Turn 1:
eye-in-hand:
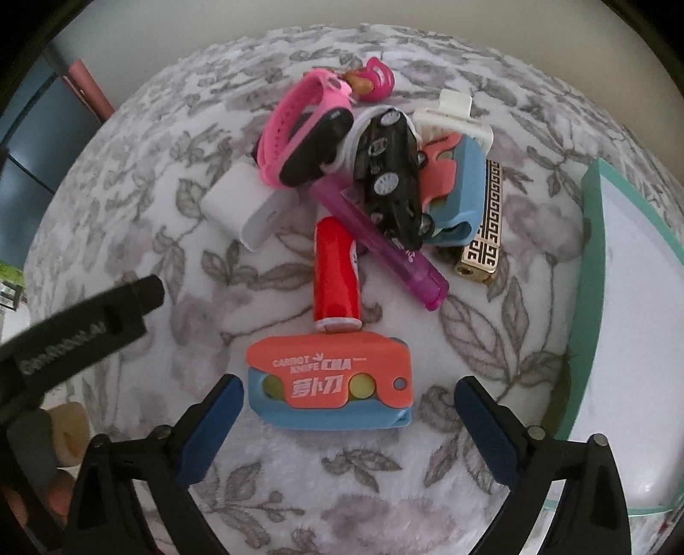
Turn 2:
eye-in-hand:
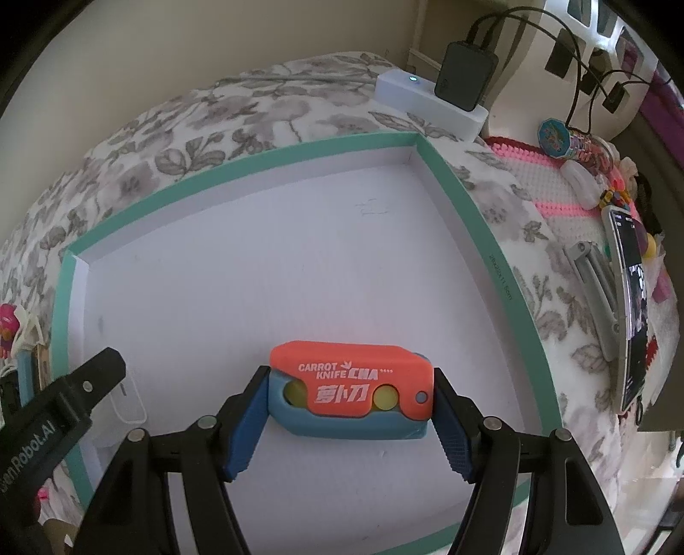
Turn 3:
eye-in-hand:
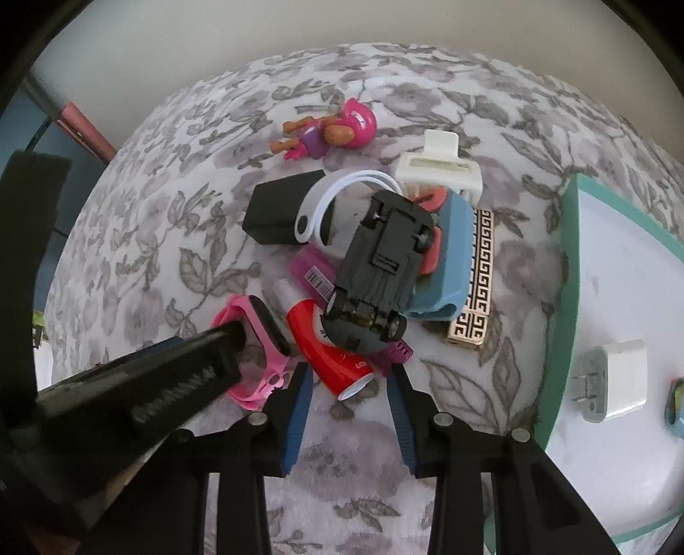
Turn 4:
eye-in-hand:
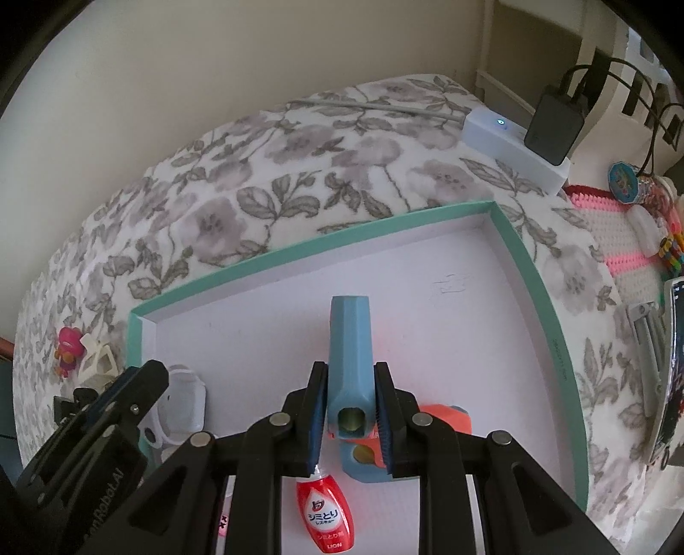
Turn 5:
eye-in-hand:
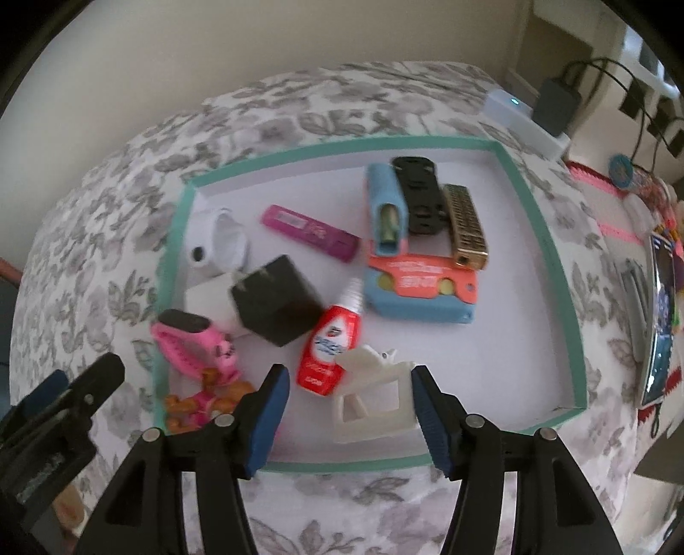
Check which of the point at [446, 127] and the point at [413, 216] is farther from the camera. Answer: Probably the point at [446, 127].
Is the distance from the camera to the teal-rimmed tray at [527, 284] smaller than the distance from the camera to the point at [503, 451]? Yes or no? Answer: no
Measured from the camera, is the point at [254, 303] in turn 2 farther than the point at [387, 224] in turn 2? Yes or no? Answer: no
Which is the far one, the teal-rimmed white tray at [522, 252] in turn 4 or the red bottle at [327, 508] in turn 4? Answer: The teal-rimmed white tray sits farther back.
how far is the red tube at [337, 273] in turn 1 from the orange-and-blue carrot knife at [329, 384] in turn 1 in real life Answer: Looks like 4.6 centimetres.
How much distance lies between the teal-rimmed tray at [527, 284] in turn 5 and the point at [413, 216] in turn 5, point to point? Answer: About 10.3 centimetres apart.
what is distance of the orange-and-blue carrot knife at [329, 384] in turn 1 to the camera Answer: Depth: 10.0 centimetres.
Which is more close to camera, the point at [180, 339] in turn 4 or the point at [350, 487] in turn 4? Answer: The point at [350, 487] in turn 4, by the look of it.
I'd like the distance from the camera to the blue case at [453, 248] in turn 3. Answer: I'd say 11.3 centimetres.
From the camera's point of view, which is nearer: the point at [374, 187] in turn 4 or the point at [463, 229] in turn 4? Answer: the point at [463, 229] in turn 4
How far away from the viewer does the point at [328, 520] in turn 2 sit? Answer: Around 10.0 centimetres.
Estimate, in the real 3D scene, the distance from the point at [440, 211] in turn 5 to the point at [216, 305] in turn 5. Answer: I get 16.0 centimetres.
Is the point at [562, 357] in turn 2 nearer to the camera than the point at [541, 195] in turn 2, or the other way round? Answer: That would be the point at [562, 357] in turn 2.
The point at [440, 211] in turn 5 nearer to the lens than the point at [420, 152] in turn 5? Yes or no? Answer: yes
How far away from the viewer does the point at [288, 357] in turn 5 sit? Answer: Around 16.8 centimetres.
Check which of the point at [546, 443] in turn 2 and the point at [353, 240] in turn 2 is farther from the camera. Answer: I'd go with the point at [353, 240] in turn 2.
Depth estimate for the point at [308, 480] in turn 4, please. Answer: It's about 11.7 centimetres away.
